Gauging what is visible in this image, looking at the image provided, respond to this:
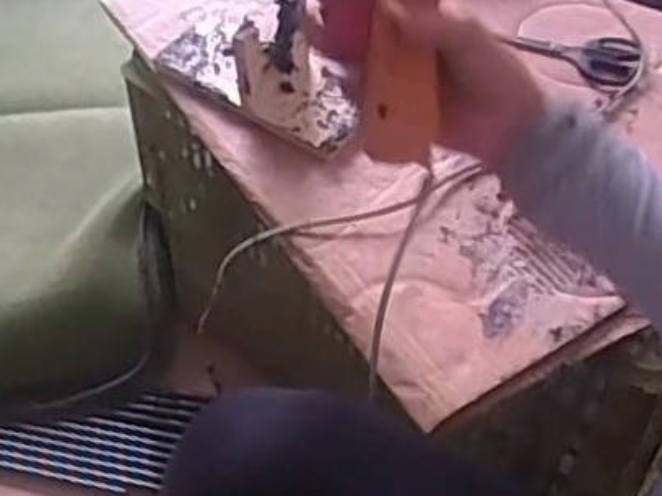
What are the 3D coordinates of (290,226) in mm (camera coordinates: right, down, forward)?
(-31, -16, 713)

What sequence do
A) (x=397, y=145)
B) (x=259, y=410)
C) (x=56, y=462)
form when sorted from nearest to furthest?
(x=259, y=410), (x=397, y=145), (x=56, y=462)

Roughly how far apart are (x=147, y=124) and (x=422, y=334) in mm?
416

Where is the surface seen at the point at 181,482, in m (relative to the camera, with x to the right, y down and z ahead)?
(-0.076, 0.117, 0.476)

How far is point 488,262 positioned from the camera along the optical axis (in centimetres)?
69.0

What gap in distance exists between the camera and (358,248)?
2.290 ft

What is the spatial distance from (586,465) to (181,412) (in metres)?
0.419

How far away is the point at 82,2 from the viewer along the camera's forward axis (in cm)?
132.3

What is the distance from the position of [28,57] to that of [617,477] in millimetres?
912

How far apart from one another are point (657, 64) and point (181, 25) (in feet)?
1.422

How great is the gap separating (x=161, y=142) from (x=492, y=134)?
47.3 centimetres

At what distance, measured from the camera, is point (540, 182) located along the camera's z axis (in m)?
0.519

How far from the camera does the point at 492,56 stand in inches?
20.29

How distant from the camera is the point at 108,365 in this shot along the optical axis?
100.2cm

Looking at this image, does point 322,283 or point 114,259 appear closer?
point 322,283

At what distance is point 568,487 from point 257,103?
419 millimetres

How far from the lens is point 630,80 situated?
0.803 meters

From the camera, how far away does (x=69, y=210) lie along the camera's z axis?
42.32 inches

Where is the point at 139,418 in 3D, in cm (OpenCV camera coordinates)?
(-20.1, 17.7, 98.2)

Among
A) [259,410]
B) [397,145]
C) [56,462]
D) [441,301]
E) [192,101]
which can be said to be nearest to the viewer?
[259,410]

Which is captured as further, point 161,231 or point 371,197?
point 161,231

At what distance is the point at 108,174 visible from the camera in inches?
42.98
